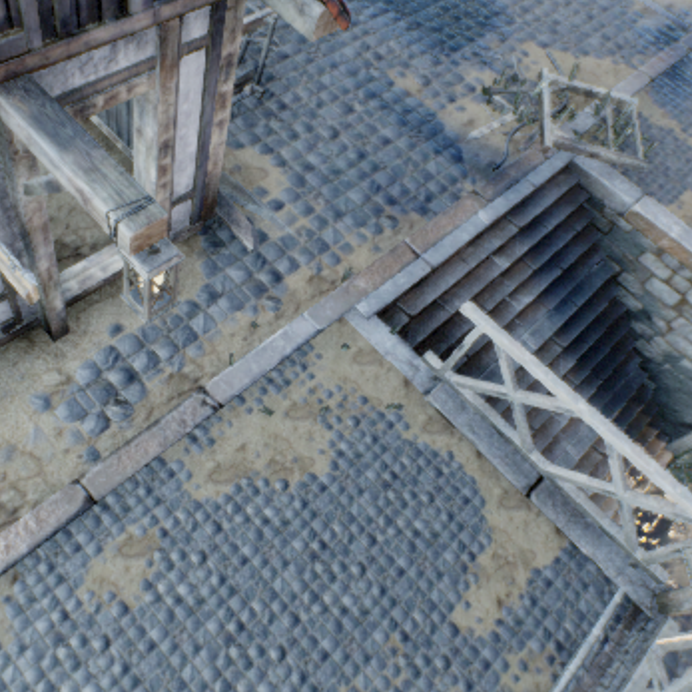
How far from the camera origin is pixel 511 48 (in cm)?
1051

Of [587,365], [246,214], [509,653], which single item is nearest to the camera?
[509,653]

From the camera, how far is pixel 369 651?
5415 mm

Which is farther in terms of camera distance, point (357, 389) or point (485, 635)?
point (357, 389)

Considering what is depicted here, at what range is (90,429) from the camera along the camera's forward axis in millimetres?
5630

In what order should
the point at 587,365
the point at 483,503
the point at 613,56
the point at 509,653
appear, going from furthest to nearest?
1. the point at 613,56
2. the point at 587,365
3. the point at 483,503
4. the point at 509,653

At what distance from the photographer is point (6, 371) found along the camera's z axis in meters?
5.67

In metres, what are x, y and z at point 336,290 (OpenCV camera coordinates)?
(-0.14, -0.62, 7.12)

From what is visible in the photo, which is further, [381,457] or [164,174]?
[381,457]

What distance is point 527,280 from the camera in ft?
29.8

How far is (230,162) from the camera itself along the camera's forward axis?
25.4 ft

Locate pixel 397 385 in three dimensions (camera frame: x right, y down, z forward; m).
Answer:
(0.51, 0.42, 6.79)

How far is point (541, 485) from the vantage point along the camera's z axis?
665 centimetres

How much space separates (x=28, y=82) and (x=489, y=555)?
5.39m

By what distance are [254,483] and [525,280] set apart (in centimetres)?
507

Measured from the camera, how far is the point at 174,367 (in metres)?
6.17

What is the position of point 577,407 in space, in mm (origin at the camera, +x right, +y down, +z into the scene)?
(1950, 535, 5801)

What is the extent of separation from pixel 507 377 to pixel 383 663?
8.97ft

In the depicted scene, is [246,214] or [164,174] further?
[246,214]

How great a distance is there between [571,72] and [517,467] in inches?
253

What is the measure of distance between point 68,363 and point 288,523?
2580 millimetres

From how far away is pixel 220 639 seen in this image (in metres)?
5.11

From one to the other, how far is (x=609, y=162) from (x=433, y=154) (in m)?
2.60
